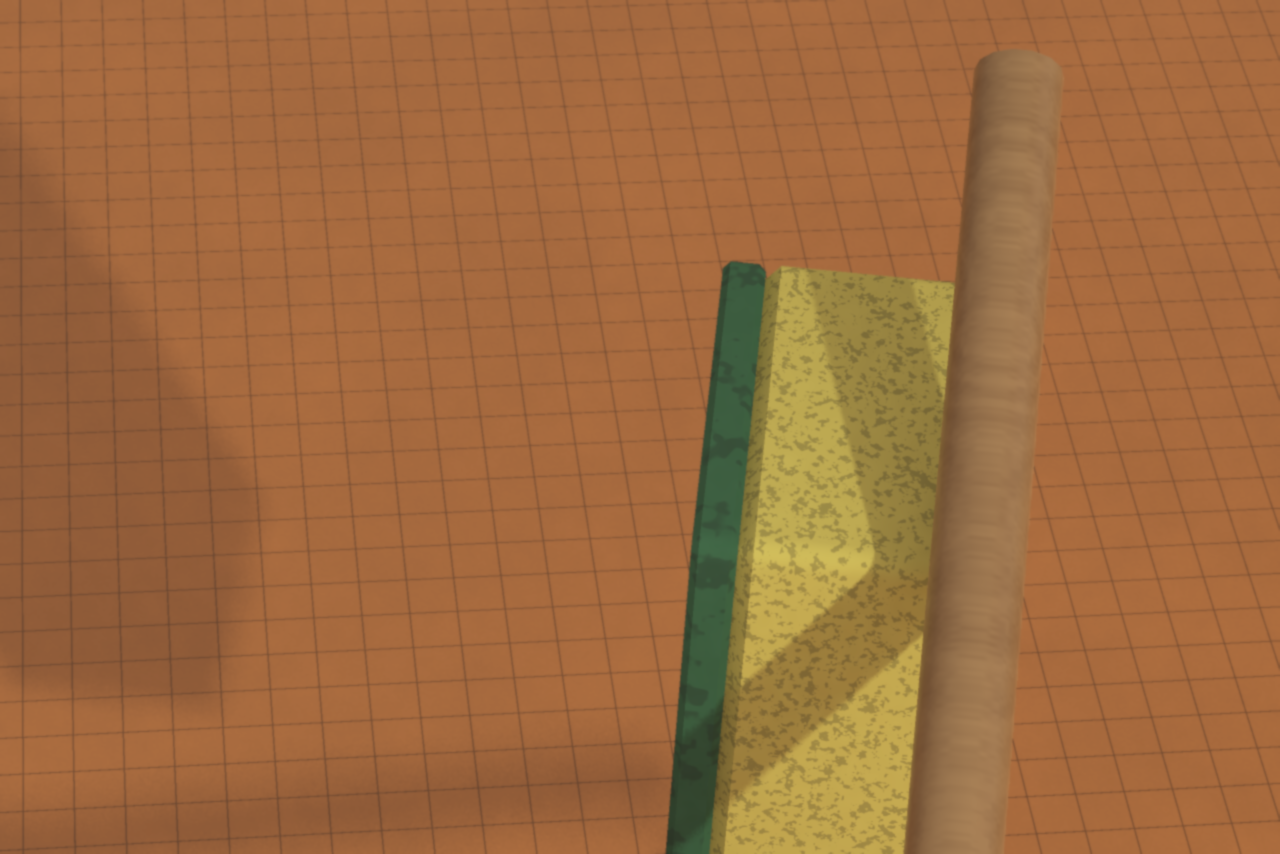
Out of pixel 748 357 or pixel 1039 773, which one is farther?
pixel 1039 773

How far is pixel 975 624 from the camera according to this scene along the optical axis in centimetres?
48.4

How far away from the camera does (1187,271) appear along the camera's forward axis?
3.084 feet

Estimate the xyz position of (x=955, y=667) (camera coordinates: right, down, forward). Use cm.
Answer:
(3.8, 2.9, 48.1)

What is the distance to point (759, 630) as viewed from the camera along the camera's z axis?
51.2 centimetres

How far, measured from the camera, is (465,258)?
3.050 ft

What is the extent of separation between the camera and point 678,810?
53.6 cm

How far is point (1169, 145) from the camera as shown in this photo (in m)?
0.976

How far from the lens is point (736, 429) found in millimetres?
519

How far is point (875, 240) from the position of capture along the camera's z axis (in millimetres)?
942

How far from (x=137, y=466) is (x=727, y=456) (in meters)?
0.376

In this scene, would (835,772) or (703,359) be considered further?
(703,359)

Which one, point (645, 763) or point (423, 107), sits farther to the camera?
point (423, 107)

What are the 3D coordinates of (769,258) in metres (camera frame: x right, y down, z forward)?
(0.030, -0.040, 0.935)

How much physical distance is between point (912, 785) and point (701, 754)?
55 mm

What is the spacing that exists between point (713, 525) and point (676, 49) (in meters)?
0.500
